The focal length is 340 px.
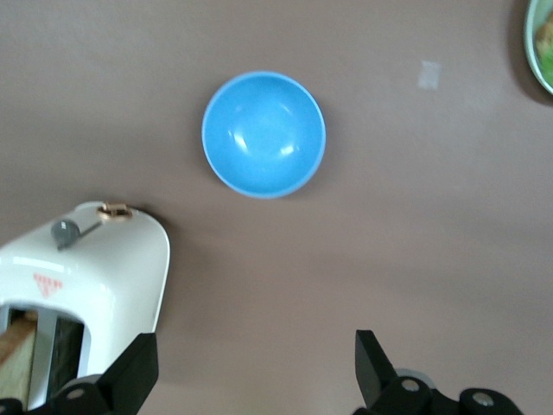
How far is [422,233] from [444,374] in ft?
0.797

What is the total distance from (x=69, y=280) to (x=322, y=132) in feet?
0.928

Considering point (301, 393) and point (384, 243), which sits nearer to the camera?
point (384, 243)

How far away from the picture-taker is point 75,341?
1.169ft

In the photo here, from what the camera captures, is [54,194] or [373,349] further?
[54,194]

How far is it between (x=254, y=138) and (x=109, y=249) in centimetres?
20.2

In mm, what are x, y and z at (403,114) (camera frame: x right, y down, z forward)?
(155, -120, 415)

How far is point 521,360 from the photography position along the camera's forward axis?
1.695ft

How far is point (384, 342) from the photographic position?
502 millimetres

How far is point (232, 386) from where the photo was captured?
519 mm

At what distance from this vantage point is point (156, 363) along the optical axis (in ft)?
0.498

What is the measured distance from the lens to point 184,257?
459 millimetres

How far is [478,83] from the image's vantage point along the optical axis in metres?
0.406

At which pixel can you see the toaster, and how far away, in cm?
(125,275), 32.5 cm

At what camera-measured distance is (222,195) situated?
43.8 centimetres

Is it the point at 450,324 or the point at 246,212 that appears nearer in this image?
the point at 246,212

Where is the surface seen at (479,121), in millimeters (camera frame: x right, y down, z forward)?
(253, -113, 418)

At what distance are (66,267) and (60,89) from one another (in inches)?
9.34
